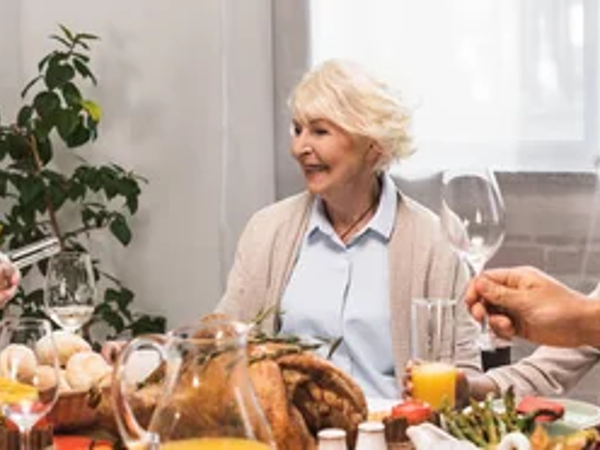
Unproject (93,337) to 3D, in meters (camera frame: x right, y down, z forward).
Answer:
(-0.62, 0.34, 5.13)

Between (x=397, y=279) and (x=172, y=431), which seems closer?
(x=172, y=431)

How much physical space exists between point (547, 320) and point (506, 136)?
2374 millimetres

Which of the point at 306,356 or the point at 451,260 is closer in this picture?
the point at 306,356

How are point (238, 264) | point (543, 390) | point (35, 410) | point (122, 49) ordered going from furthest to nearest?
point (122, 49) > point (238, 264) > point (543, 390) > point (35, 410)

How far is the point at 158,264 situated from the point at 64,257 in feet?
7.42

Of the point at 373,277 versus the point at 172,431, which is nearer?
the point at 172,431

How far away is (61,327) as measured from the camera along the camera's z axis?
2.85m

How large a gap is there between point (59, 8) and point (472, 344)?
2.17 m

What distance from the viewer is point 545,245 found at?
14.7 feet

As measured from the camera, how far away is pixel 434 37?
15.1ft

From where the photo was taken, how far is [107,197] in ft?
15.5

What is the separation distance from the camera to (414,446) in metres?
2.17

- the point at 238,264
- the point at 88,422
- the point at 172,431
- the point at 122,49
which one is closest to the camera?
the point at 172,431

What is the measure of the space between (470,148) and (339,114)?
1.15 m

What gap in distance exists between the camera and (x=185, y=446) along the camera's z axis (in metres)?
1.70

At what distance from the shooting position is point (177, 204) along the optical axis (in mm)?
4986

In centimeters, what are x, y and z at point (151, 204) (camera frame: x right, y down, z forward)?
(-44, -6, 502)

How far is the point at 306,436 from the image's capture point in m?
2.23

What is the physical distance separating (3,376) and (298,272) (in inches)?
56.0

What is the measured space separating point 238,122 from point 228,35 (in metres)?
0.25

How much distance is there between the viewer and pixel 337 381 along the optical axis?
2.31 metres

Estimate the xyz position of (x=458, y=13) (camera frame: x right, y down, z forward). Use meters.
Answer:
(0.43, -0.57, 4.55)
